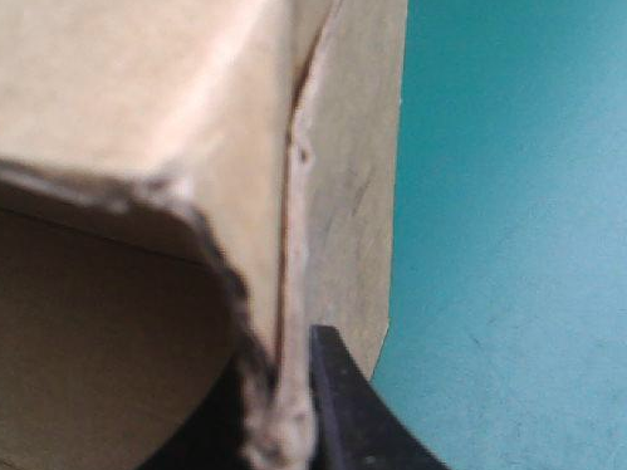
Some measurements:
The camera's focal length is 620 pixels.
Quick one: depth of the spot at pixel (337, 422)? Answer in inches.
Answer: Close to 3.4 in.
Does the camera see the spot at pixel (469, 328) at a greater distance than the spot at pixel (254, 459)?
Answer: Yes
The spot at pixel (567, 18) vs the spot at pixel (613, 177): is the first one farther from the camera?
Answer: Yes
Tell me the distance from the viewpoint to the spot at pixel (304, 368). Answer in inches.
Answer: The depth is 4.0 in.
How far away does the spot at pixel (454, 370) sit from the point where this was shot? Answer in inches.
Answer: Close to 9.5 in.
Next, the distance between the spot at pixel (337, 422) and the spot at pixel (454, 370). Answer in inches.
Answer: It comes to 6.5 in.
